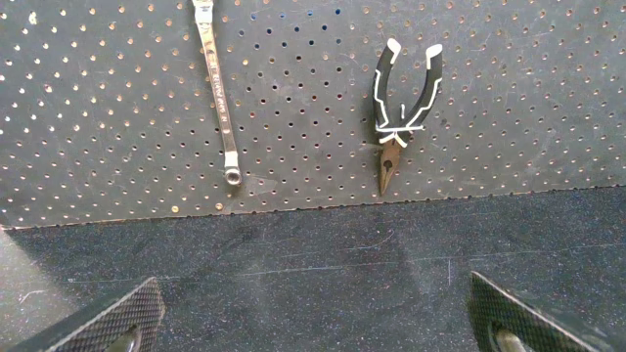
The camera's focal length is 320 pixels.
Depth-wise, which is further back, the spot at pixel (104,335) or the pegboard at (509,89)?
the pegboard at (509,89)
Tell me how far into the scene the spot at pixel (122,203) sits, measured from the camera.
0.367 m
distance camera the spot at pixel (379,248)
0.316 m
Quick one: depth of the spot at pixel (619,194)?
0.368 m
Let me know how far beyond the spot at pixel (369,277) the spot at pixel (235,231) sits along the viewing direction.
0.064 m
